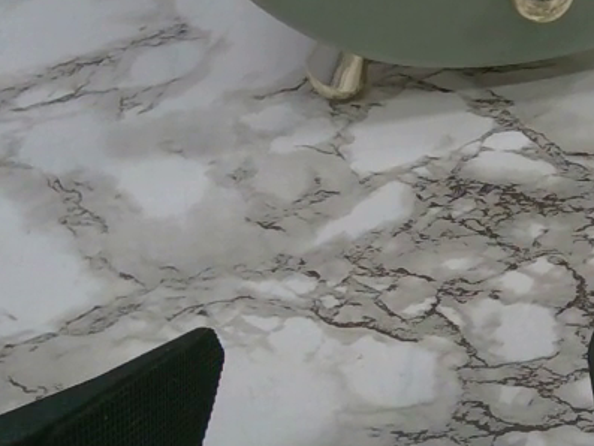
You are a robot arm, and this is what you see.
Quick one: depth of point (488, 139) (centimetres)?
Answer:
Close to 24.7 centimetres.
please estimate depth for point (445, 443)
(in centimetres)
Answer:
18.7 centimetres or so.
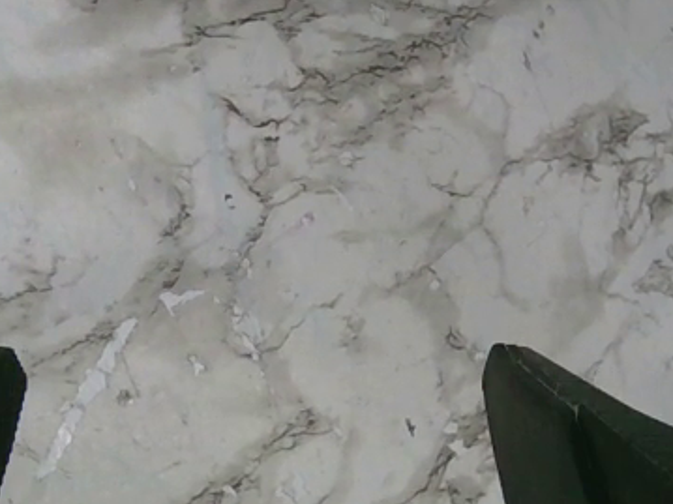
Quick one: depth of point (72, 360) (centimetres)?
Answer:
Close to 27.1 centimetres.
please estimate depth for point (19, 383)
(in centimetres)
Answer:
14.7 centimetres or so.
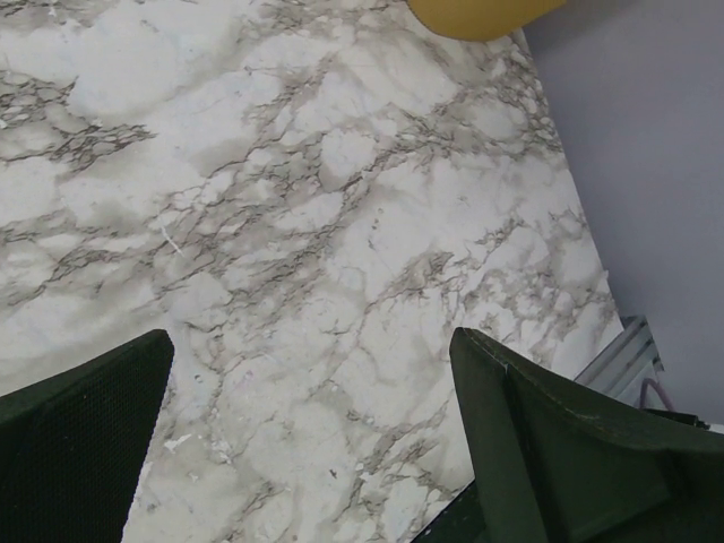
Quick one: depth of point (628, 158) (centimetres)?
Answer:
Close to 68.5 centimetres.
please estimate depth for point (516, 385)
(in centimetres)
Answer:
10.4 centimetres or so.
